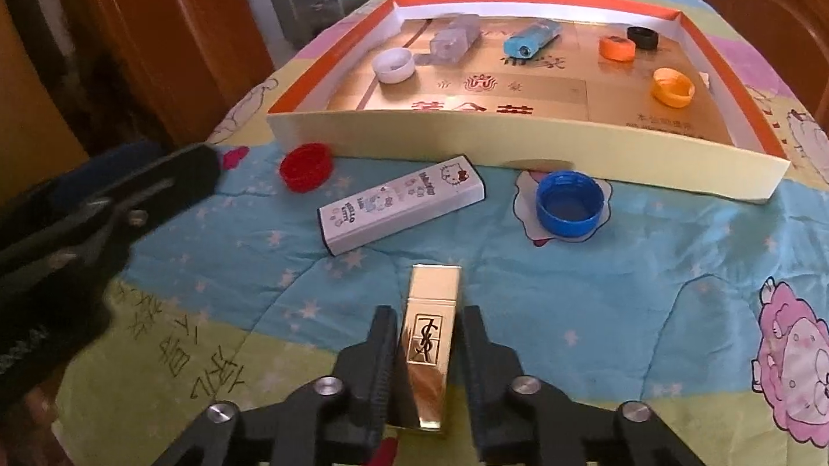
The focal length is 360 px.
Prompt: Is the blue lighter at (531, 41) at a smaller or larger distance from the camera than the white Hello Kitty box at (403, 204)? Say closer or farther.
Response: farther

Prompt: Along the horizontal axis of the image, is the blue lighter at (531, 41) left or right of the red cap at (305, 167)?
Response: right

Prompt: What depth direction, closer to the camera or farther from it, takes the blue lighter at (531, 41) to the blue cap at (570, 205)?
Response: closer

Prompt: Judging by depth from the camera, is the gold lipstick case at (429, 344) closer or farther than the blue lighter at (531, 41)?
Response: closer

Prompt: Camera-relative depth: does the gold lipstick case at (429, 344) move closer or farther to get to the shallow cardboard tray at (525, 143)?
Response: farther

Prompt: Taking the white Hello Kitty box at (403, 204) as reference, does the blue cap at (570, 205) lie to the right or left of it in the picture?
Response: right

